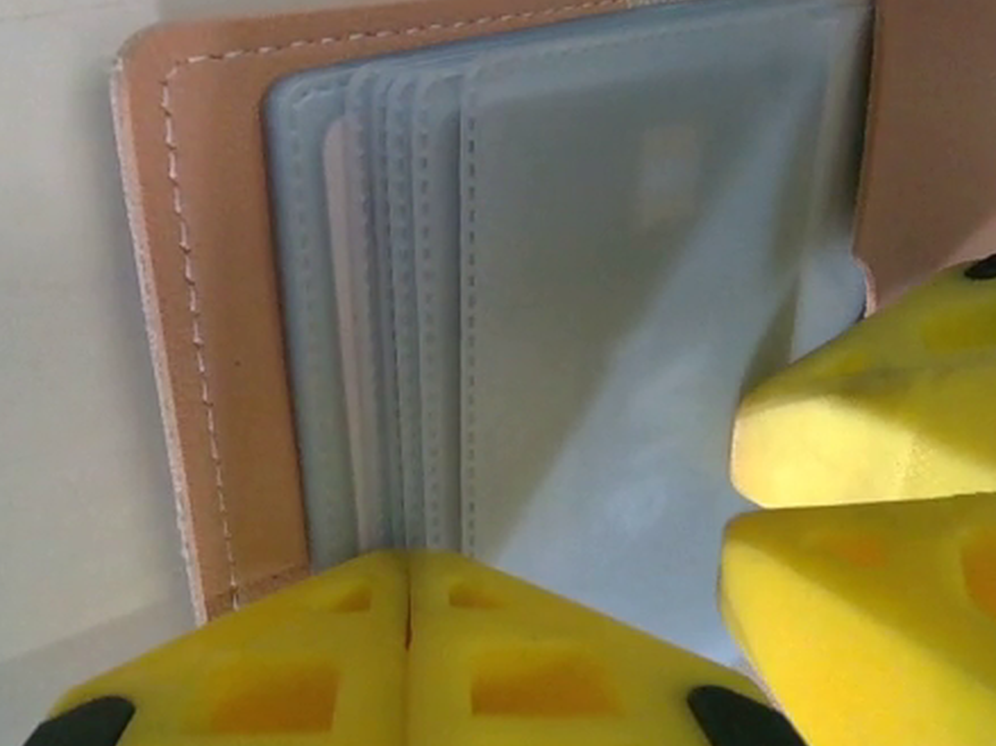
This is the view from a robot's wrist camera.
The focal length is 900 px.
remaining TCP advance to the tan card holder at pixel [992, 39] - 63 mm.
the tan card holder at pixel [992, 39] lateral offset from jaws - Right: 86 mm.
